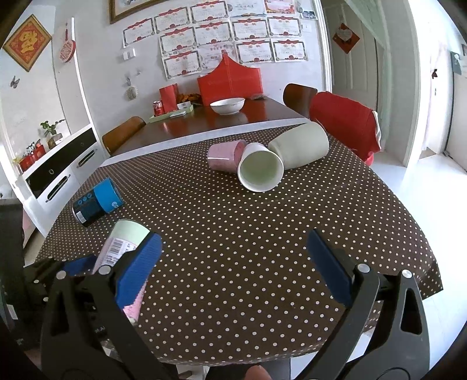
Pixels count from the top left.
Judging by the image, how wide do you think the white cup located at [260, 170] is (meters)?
0.076 m

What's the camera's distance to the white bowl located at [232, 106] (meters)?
0.779 m

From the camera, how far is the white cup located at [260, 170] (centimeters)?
31.7 cm

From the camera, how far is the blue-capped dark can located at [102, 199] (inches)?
11.5 in

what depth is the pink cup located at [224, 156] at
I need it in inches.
13.4 in

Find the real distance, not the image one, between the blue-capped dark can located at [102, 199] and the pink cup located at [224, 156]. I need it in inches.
10.5 in

